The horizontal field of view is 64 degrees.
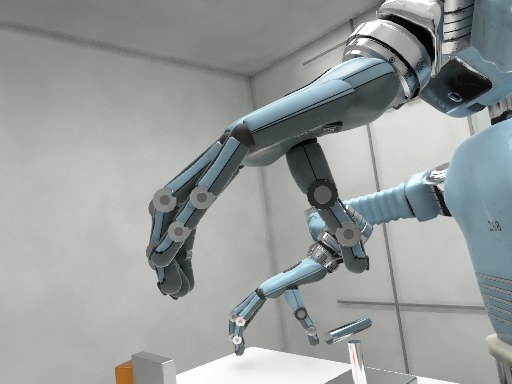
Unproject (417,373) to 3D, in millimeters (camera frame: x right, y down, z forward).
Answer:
(960, 1079, 2416)

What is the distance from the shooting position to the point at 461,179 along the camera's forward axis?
2.321 ft

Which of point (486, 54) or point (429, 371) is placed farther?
point (429, 371)

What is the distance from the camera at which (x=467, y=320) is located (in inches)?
86.58

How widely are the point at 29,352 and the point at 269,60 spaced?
2492mm

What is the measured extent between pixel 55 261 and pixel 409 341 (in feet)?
6.89

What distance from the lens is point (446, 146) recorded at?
2.26m

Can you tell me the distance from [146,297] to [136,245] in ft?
1.08

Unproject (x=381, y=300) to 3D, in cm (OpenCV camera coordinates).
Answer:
(79.7, 68.9, 258.2)

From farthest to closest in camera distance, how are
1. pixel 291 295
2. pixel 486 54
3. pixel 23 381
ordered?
pixel 23 381 > pixel 291 295 > pixel 486 54

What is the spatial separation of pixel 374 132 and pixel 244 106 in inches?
47.42

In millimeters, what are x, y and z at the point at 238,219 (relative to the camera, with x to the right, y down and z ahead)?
(-135, 212, 3135)

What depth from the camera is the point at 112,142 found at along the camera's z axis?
2559mm

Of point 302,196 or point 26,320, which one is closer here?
point 26,320

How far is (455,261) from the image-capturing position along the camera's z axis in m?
2.24

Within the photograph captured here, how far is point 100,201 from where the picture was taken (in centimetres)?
244.8

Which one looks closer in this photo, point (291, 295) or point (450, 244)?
point (291, 295)

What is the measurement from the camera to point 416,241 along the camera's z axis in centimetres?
240.1

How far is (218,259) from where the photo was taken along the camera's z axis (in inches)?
116.15

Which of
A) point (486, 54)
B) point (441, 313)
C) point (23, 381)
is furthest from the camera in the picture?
point (441, 313)

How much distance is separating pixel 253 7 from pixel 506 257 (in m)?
2.19

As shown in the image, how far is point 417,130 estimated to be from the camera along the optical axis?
2.38 m

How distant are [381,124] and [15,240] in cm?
219.4
